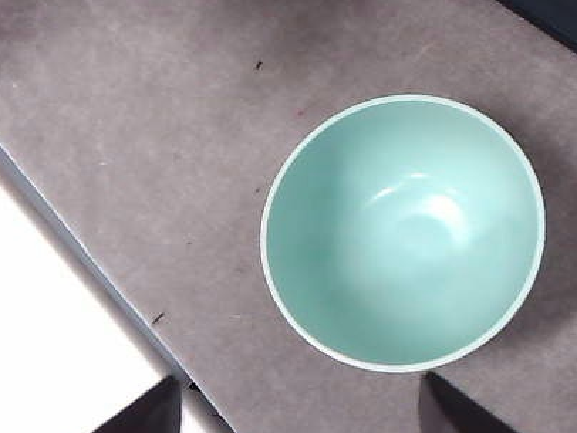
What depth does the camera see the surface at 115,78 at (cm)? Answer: approx. 41.9 centimetres
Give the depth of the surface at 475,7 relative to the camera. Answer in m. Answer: approx. 0.344 metres
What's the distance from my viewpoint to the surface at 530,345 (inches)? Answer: approx. 11.4 inches
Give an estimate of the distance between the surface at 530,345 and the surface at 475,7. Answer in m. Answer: approx. 0.178 metres
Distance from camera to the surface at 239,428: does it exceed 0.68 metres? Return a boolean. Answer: false
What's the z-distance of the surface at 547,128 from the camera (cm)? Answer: approx. 31.4 centimetres
